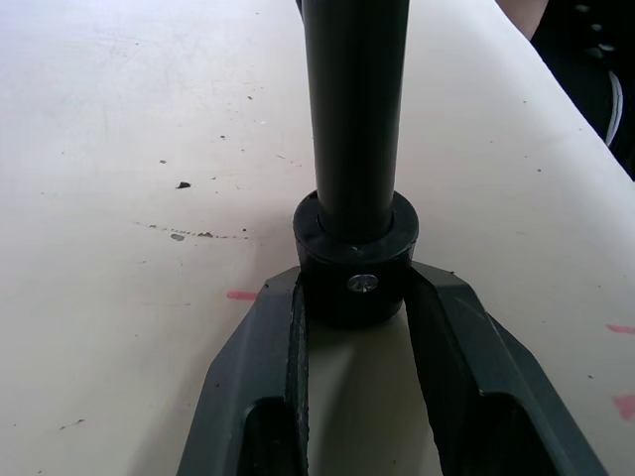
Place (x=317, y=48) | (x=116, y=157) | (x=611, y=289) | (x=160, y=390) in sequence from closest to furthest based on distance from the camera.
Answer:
1. (x=317, y=48)
2. (x=160, y=390)
3. (x=611, y=289)
4. (x=116, y=157)

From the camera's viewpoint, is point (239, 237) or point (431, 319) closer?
point (431, 319)

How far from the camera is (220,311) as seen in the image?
10.4 cm

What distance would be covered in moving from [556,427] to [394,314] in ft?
0.15

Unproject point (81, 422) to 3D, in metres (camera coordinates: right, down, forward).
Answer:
(-0.051, 0.040, 0.085)

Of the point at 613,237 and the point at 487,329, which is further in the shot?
the point at 613,237

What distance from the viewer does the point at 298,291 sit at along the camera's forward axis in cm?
8.2

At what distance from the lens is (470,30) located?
0.22 meters

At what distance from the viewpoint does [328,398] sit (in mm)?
90

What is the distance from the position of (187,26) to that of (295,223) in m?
0.17

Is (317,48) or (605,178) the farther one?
(605,178)

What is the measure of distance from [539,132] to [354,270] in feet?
0.43

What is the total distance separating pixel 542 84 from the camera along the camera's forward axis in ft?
0.62

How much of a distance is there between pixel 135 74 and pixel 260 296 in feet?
0.50

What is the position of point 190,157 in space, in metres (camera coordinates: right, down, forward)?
(-0.046, -0.029, 0.143)

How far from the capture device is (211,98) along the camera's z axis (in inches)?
6.62

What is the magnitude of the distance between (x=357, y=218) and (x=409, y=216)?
0.01 m

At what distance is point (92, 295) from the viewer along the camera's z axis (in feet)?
0.35

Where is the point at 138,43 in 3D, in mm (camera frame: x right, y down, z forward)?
(-90, -98, 197)

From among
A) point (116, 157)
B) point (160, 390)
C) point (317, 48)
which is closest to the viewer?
point (317, 48)

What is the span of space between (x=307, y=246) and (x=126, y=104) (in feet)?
0.42

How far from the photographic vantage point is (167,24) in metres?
0.21

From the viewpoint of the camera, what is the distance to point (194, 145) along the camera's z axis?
14.7 centimetres
